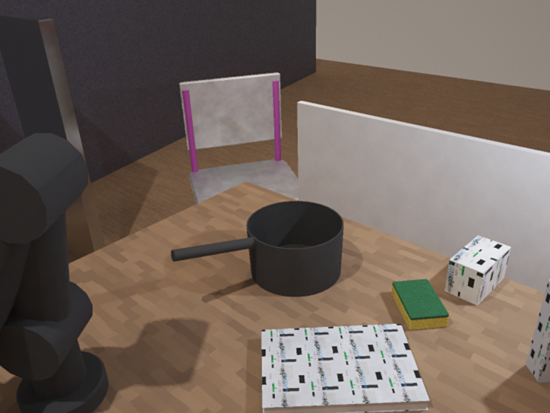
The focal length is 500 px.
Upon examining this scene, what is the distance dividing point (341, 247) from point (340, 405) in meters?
0.350

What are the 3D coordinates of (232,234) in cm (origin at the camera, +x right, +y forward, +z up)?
(-10.5, 121.7, -6.9)

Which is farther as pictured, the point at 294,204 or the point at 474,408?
the point at 294,204

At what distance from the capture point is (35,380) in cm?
72.9

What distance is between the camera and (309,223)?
3.702 feet

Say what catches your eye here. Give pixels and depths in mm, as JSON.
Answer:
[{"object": "sponge", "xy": [419, 304], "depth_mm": 916}, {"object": "pot", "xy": [286, 263], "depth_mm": 956}, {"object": "book", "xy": [339, 371], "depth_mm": 791}, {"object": "box", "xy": [477, 269], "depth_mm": 926}]

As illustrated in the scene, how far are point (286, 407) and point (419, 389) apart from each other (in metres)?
0.203

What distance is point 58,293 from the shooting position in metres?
0.669

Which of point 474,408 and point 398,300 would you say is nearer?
point 474,408

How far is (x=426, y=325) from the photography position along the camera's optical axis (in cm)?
89.6

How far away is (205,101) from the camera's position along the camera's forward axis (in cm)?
206.8

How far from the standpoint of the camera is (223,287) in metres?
1.030

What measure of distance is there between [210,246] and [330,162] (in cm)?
74.6

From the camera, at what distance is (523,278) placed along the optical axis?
1277 mm

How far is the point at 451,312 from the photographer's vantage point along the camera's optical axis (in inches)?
36.96

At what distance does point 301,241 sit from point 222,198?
331 mm

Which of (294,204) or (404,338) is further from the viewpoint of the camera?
(294,204)

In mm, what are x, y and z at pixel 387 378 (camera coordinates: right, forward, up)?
(175, 776, -267)
